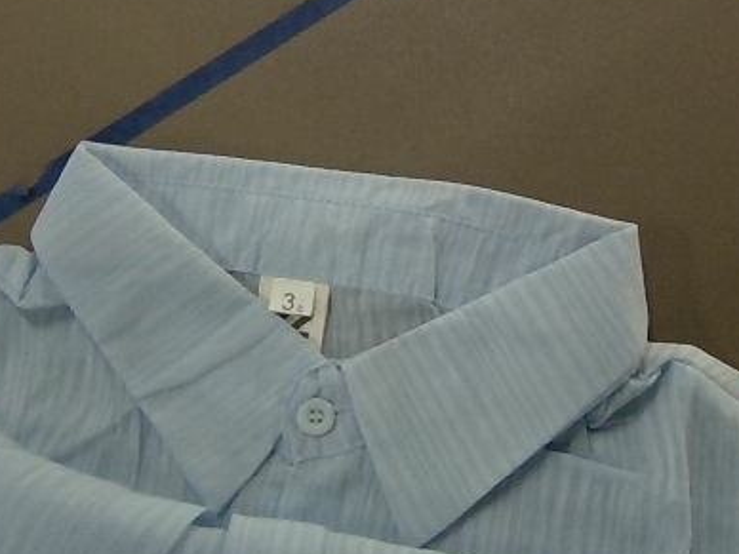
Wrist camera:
* **closer to viewer point (654, 455) vs point (214, 109):** point (654, 455)
* **point (404, 86) distance to camera:** 314 millimetres
* **point (517, 50) camera distance:** 307 millimetres
* **point (494, 336) camera depth:** 288 millimetres
* **viewer distance to point (646, 50):** 298 millimetres
* **sensor-to-point (374, 134) distance:** 313 millimetres
